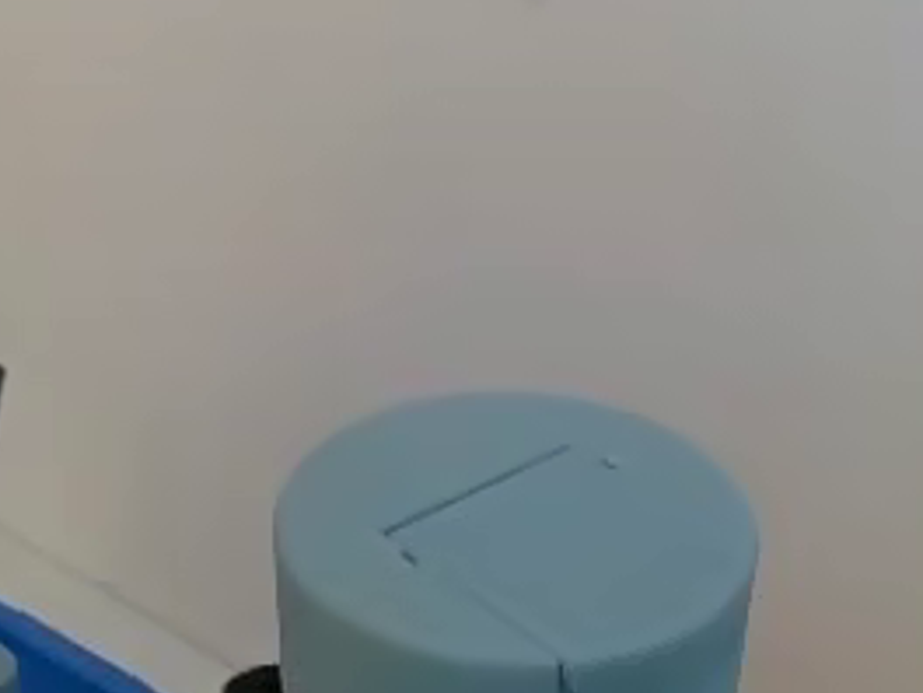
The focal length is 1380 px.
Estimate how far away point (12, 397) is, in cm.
81.8
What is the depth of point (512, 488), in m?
0.137
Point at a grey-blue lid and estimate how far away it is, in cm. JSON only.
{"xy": [512, 572], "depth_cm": 12.5}
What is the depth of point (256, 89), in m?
0.600
